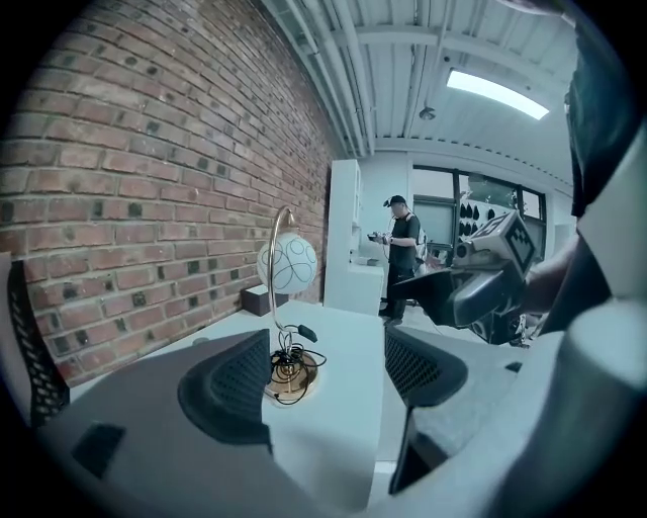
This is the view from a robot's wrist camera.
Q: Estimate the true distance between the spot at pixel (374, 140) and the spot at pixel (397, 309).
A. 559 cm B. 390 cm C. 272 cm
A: C
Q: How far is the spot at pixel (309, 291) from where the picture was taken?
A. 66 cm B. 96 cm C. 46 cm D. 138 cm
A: D
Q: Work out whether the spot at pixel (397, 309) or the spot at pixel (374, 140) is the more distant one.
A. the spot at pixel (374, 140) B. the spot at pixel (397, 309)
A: A
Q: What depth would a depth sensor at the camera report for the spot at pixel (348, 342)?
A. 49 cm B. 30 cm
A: A
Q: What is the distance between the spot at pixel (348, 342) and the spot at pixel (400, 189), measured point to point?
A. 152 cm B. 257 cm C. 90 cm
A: B
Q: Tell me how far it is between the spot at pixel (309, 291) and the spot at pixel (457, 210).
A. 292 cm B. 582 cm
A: A
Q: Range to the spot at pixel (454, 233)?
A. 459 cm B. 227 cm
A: B
